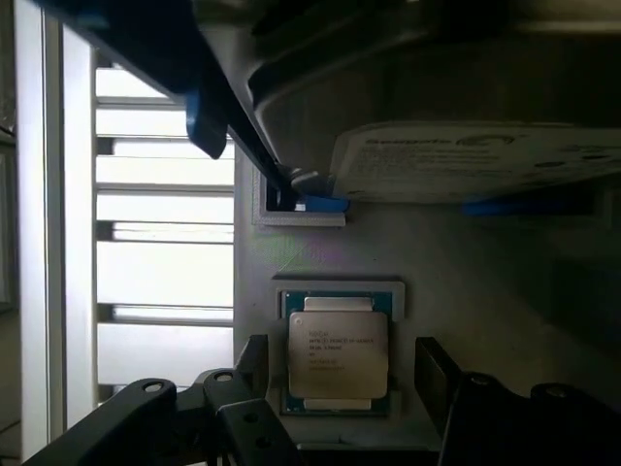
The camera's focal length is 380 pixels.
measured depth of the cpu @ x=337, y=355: 15.8 cm.
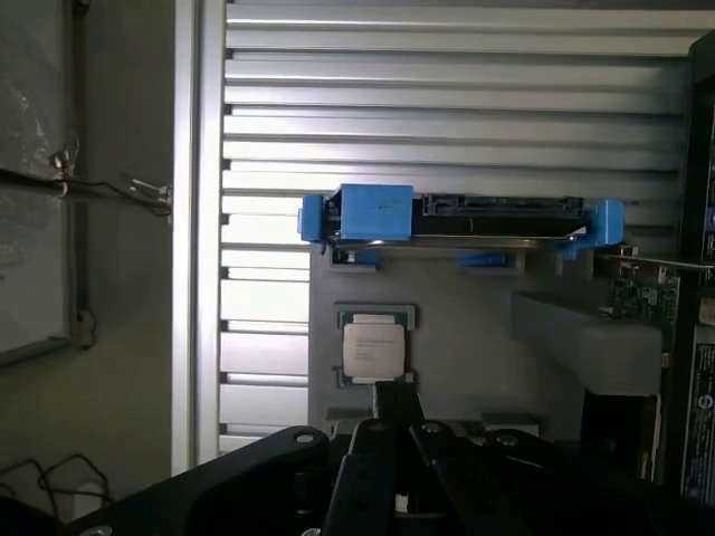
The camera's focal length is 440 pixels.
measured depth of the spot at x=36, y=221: 103.2 cm.
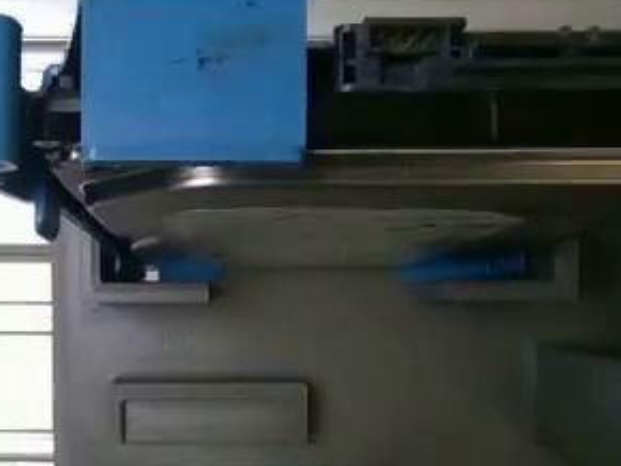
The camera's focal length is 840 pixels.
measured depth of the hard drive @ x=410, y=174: 10.9 cm.
